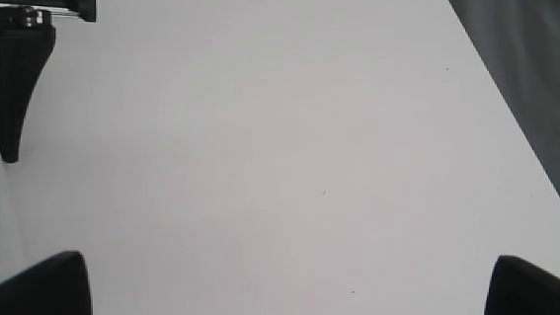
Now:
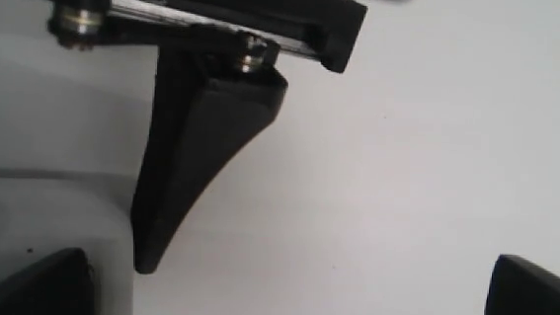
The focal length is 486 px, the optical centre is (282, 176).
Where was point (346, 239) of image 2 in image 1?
[131, 144]
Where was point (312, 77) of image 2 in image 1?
[92, 58]
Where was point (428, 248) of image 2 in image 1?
[187, 141]
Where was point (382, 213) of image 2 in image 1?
[153, 127]
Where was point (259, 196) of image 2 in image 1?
[68, 130]
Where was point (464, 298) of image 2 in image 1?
[214, 164]
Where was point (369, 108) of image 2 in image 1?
[135, 70]
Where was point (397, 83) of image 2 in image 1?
[151, 53]
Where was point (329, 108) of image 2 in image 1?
[107, 74]
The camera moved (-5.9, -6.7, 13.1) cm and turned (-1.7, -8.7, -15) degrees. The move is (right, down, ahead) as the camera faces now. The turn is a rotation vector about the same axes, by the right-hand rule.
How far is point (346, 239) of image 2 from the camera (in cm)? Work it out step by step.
In image 1: (131, 144)
Lens distortion: small
Corrected for the turn = (131, 144) rotated by (1.7, 8.7, 15) degrees = (222, 103)
Parallax in y = 103 - 239 = -136 px
Pixels from centre = 103 - 176 = -73 px
Depth = (focal length * move down - pixels from centre * move ahead) / parallax = (486 * (-6.7) - (-73) * 13.1) / (-136) = (-3256.2 - (-956.3)) / (-136) = -2299.9 / (-136) = 16.9 cm
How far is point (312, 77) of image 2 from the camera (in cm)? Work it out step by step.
In image 1: (92, 58)
Lens distortion: small
Corrected for the turn = (92, 58) rotated by (1.7, 8.7, 15) degrees = (208, 13)
Parallax in x = 208 - 312 = -104 px
Pixels from centre = 208 - 282 = -74 px
Depth = (focal length * move right - pixels from centre * move ahead) / parallax = (486 * (-5.9) - (-74) * 13.1) / (-104) = (-2867.4 - (-969.4)) / (-104) = -1898 / (-104) = 18.2 cm
